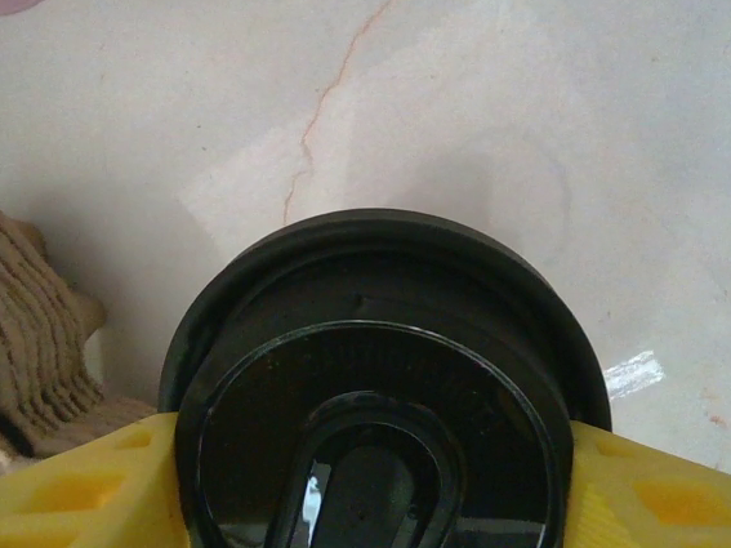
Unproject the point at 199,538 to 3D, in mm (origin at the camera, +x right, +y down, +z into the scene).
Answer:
(-29, 46, 89)

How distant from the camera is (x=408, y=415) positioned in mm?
83

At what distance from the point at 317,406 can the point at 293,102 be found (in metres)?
0.148

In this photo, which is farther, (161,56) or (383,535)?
(161,56)

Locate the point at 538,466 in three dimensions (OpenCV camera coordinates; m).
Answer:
(0.029, 0.032, 0.084)

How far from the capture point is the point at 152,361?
0.232 m

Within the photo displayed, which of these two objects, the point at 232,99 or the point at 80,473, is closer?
the point at 80,473

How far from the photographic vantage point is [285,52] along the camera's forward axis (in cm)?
19.7

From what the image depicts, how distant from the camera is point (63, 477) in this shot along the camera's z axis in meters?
0.072

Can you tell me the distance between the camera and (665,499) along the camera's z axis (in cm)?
6.8

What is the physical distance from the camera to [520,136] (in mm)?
189

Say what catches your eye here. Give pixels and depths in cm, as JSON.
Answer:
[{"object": "coffee", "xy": [371, 344], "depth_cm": 8.2}]

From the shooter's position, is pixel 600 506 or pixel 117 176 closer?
pixel 600 506

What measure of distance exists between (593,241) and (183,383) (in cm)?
15.7

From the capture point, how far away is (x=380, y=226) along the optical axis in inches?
3.63

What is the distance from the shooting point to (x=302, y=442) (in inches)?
3.36

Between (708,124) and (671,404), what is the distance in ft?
0.350

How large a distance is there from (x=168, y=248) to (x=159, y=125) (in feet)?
0.170
